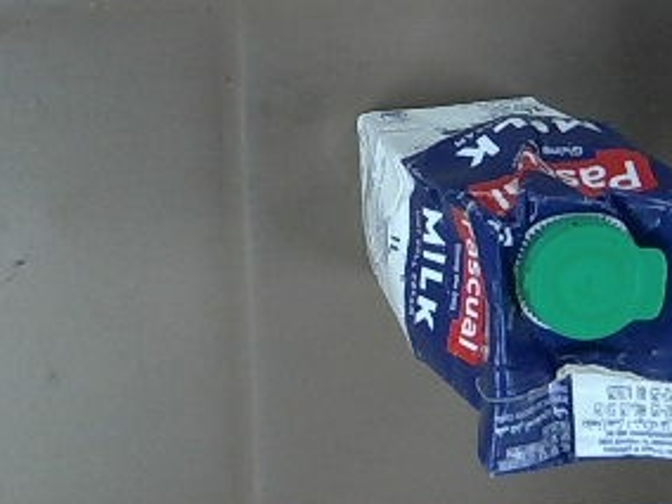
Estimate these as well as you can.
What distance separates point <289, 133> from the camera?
Roughly 45.7 cm
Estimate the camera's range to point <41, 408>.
Roughly 47.4 cm
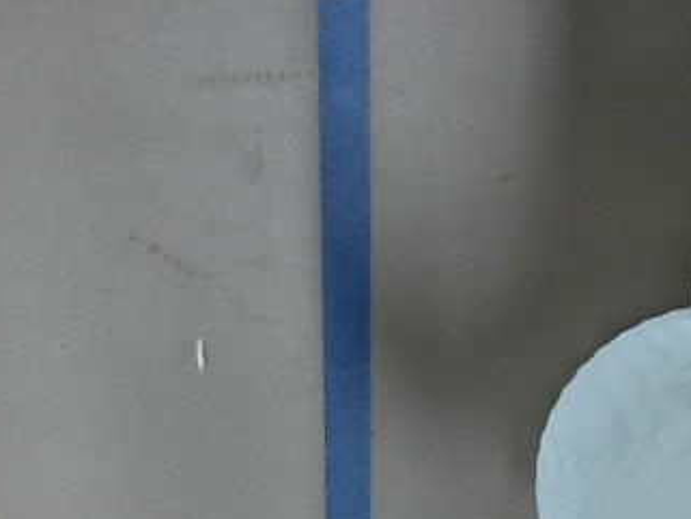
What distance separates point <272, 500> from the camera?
Roughly 21.8 cm
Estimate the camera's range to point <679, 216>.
Roughly 19.6 cm
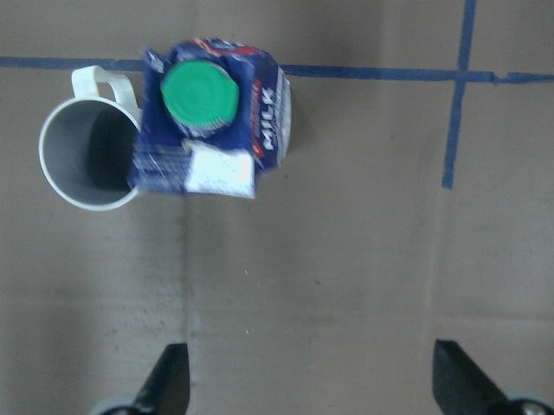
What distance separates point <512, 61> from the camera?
Roughly 36.2 cm
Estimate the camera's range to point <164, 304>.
Roughly 41.6 cm
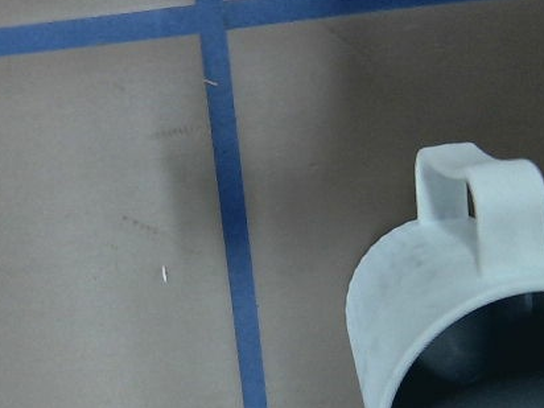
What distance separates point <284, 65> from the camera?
Roughly 22.7 cm
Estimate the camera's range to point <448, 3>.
Roughly 22.3 cm
